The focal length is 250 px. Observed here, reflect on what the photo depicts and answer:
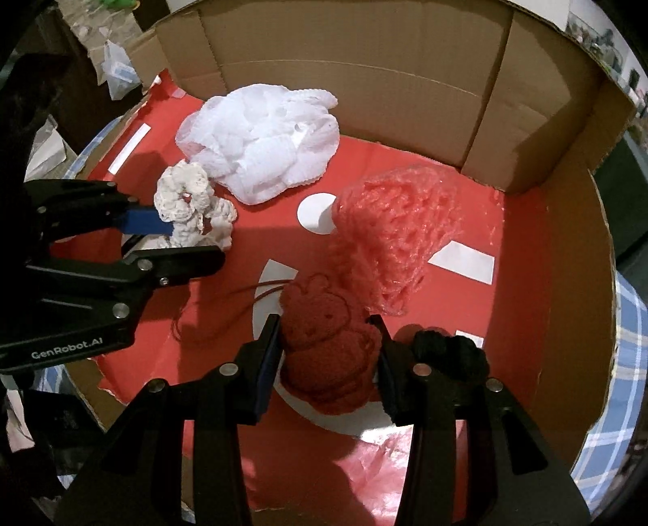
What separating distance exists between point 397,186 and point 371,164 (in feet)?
0.25

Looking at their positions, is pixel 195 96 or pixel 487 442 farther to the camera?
pixel 195 96

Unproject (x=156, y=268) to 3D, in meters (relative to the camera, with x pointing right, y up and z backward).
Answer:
(-0.074, -0.005, -0.095)

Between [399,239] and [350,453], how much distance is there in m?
0.11

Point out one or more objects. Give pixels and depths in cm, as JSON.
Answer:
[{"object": "red knit", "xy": [328, 352], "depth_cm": 8.7}]

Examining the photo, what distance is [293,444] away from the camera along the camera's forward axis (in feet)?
0.35

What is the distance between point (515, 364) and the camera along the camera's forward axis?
97mm

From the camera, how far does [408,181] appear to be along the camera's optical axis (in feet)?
0.35

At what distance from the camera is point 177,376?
0.12 m

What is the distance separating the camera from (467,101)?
0.11 metres

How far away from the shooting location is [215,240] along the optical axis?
0.446 feet

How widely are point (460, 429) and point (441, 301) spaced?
0.08m

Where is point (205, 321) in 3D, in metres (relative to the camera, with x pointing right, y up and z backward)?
(-0.070, -0.038, -0.136)

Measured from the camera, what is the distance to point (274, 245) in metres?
0.15

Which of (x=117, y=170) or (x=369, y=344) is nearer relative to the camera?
(x=369, y=344)

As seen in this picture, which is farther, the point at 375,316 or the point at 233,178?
the point at 233,178

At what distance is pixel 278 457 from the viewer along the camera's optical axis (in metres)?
0.10

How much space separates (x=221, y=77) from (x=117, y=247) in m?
0.17
